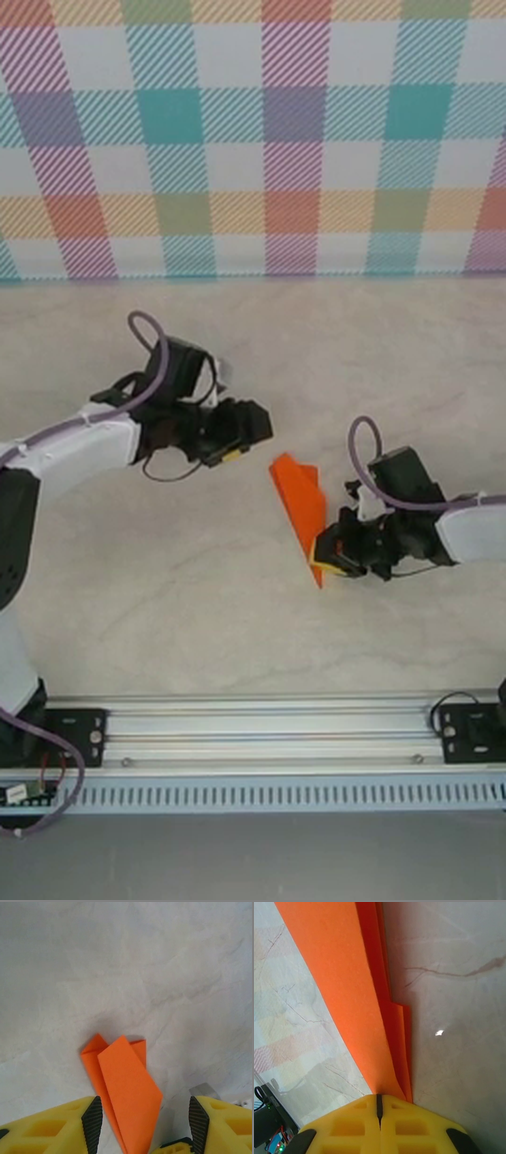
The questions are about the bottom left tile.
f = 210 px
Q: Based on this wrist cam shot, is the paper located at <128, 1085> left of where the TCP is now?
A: yes
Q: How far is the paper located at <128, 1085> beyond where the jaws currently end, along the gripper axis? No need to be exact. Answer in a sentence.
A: For the fingertips to be even with the paper located at <128, 1085>, the arm must advance 8 centimeters.
